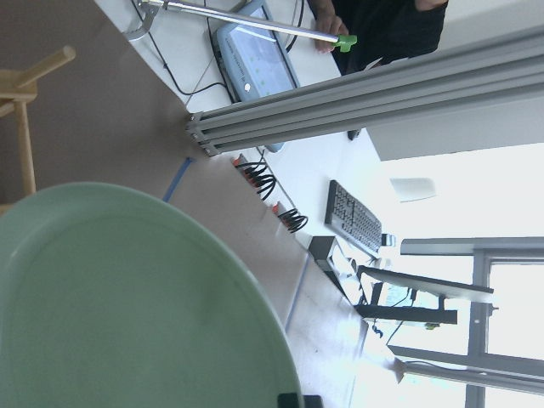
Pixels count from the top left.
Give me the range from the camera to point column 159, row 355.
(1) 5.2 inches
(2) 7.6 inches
(2) 7.6 inches
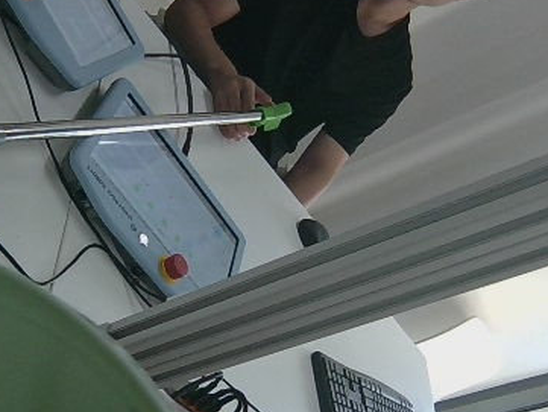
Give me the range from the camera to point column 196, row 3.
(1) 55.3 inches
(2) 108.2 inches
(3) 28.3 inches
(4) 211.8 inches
(1) 55.3 inches
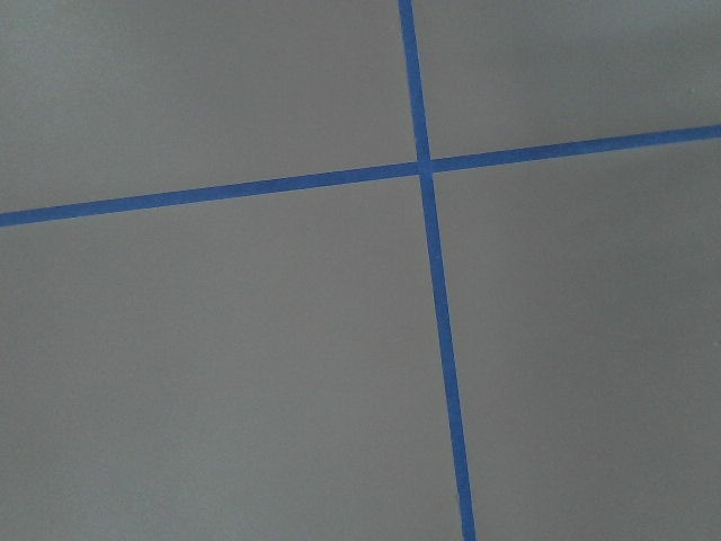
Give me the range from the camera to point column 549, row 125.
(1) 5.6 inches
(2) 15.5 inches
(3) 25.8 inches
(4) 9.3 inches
(2) 15.5 inches
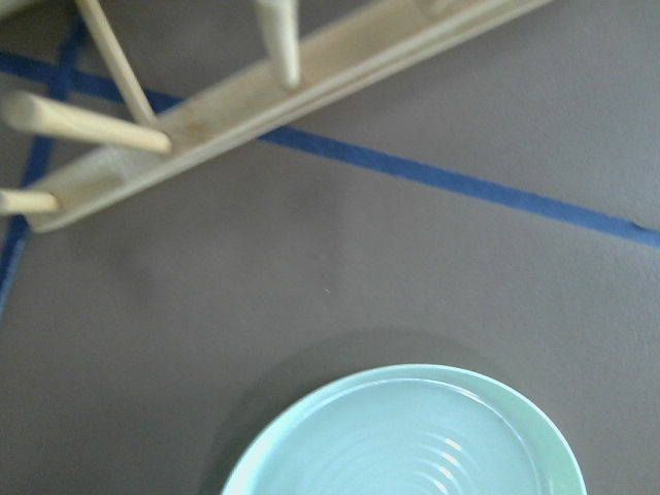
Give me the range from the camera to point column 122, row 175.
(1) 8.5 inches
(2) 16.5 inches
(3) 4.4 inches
(1) 8.5 inches
